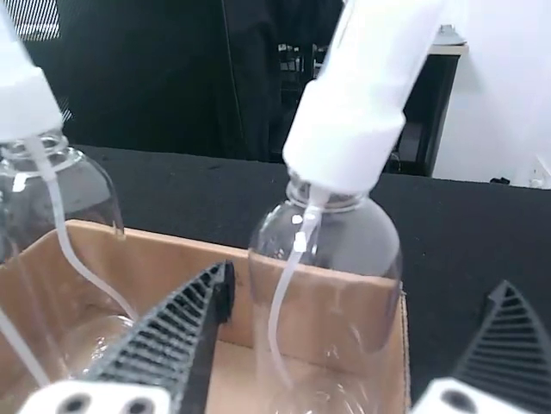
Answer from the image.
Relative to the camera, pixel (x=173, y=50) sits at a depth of 50.0cm.
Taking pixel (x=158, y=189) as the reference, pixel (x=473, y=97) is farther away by 103.0cm.
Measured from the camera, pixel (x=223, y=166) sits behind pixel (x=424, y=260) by 9.2cm.
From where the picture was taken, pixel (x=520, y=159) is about 128.0cm away.
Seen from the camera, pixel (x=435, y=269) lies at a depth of 21.3cm.
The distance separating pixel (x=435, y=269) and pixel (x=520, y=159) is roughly 130.3cm.
